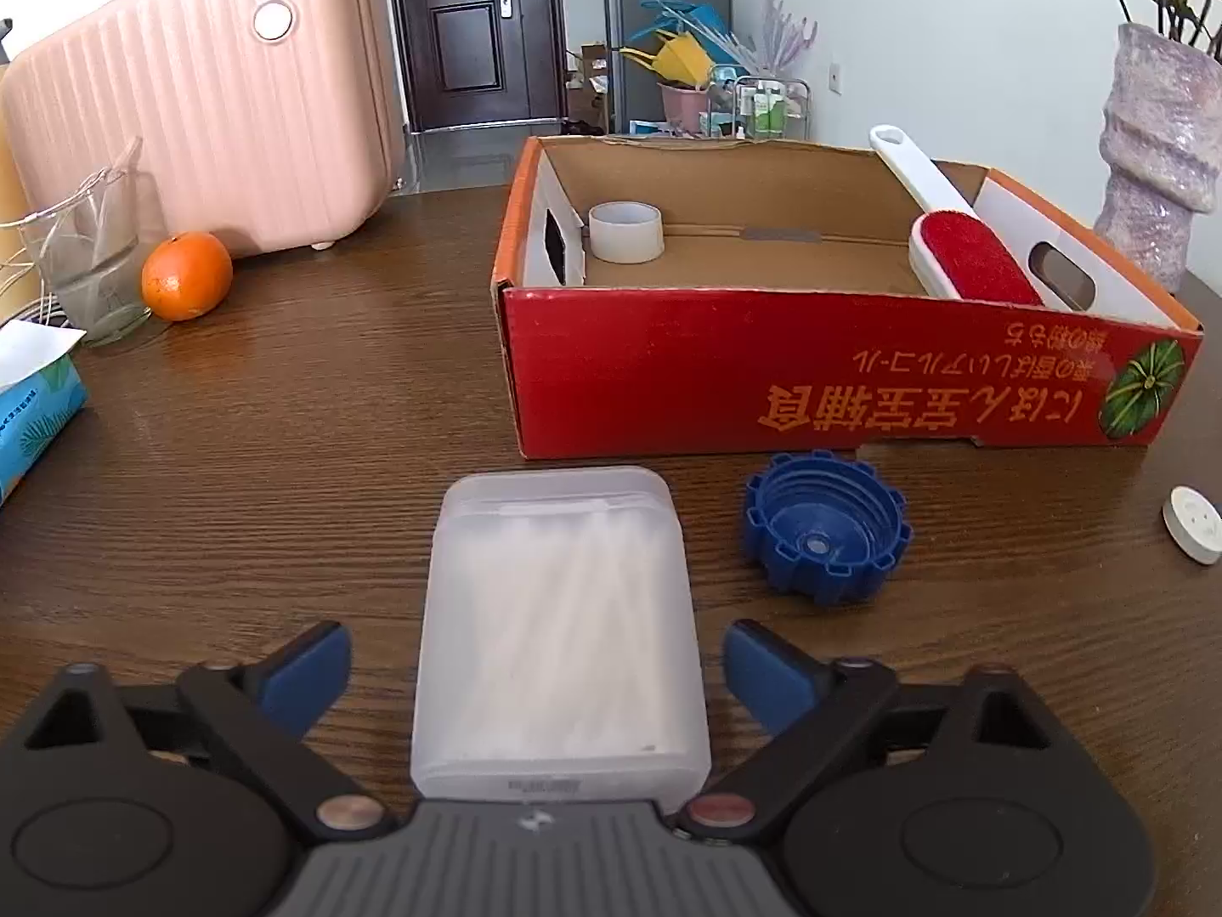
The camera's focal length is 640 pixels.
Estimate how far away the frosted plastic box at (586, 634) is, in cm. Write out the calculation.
Physical size ≈ 6.3 cm
Edge pixels: (422, 627), (697, 640)
Size in pixels = √((697 − 422)² + (640 − 627)²) = 275 px
Depth = focal length × physical size ÷ size in pixels = 640 × 6.3 ÷ 275 = 14.7 cm
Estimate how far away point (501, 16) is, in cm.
360.9
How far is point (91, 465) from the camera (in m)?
0.265
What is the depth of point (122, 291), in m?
0.359
